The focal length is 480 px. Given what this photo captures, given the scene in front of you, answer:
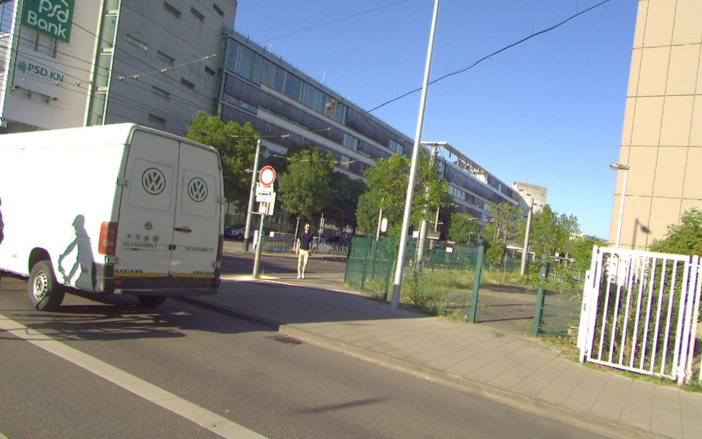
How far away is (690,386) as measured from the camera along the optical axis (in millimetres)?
6975

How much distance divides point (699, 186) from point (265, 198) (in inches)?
765

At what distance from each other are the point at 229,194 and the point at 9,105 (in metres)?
41.5

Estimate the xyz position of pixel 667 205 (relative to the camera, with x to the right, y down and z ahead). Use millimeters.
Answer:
(14688, -641, 21616)

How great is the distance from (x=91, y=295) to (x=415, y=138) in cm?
764

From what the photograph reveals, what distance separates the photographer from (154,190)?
6.20m

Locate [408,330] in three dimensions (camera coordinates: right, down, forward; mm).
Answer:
(1066, 1990, 8762)

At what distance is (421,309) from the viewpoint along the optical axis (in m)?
11.5

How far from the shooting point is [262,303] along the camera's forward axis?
9.58m

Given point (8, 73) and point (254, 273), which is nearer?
point (254, 273)

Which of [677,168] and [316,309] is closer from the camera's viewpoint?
[316,309]

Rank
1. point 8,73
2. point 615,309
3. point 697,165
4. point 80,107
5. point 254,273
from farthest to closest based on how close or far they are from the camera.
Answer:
point 80,107 → point 8,73 → point 697,165 → point 254,273 → point 615,309

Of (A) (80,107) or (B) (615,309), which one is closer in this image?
(B) (615,309)

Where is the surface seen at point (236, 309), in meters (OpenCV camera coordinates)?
(-2.07, 1.57, 8.68)

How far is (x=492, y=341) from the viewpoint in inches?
348

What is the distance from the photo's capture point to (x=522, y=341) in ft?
30.5

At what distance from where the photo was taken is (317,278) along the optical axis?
1844 cm

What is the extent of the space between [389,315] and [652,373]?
194 inches

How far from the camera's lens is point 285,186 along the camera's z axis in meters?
39.4

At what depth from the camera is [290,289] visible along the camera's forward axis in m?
13.1

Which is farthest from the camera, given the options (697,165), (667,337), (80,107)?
(80,107)

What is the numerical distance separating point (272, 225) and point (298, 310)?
51.3 meters

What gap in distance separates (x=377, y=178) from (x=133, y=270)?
13.5 metres
